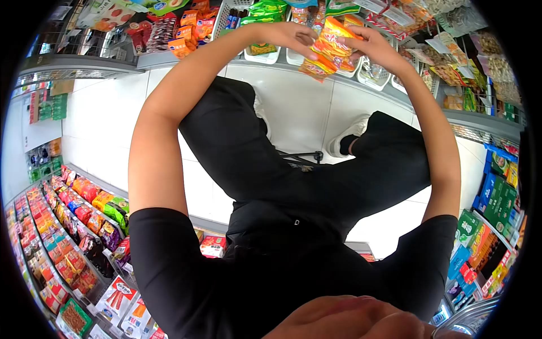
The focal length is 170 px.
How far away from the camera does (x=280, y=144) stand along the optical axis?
76.2 cm

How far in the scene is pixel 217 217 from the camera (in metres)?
0.947

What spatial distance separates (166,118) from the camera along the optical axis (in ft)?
0.664

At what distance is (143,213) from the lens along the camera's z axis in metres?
0.160

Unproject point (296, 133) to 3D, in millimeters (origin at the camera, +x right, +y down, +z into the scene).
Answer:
(133, -169, 753)

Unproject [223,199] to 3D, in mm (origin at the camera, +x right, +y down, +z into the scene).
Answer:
(-231, 151, 916)

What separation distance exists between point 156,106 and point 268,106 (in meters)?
0.592

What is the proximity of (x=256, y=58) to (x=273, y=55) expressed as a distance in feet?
0.250

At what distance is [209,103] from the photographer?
0.876 feet

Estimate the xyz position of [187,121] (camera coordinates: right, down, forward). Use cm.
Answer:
(-14.0, -8.9, 27.7)

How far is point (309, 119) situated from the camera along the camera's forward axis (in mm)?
756

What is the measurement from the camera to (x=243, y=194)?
463 mm

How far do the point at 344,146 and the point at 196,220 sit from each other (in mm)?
836

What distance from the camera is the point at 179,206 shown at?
0.193 m

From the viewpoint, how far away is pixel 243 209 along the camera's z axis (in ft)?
1.564
